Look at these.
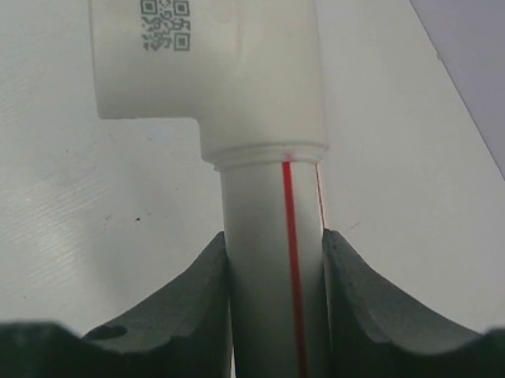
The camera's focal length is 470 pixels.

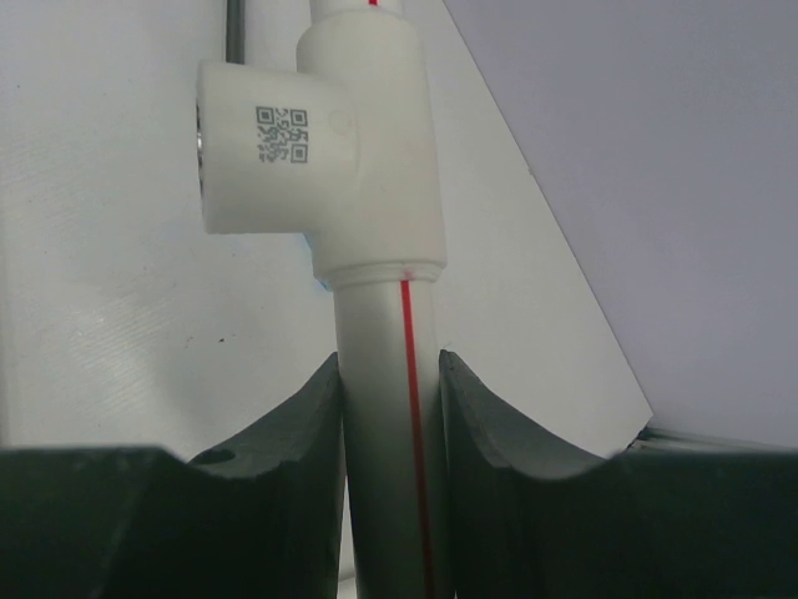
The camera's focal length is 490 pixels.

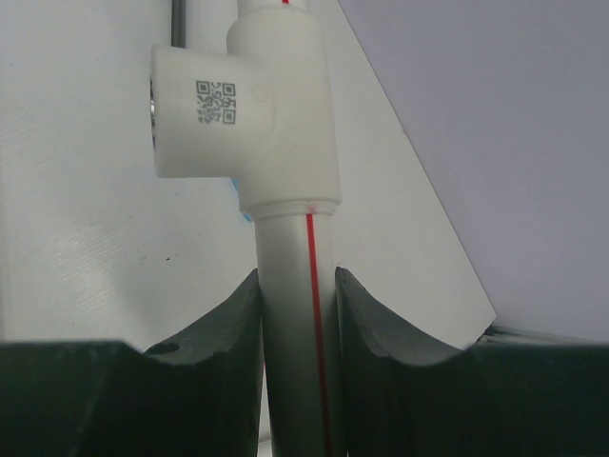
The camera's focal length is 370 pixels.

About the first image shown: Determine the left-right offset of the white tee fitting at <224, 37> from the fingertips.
Left 12 millimetres.
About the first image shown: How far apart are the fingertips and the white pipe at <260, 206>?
40 millimetres.
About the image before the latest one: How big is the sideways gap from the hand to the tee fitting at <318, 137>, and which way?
Left 15 millimetres.
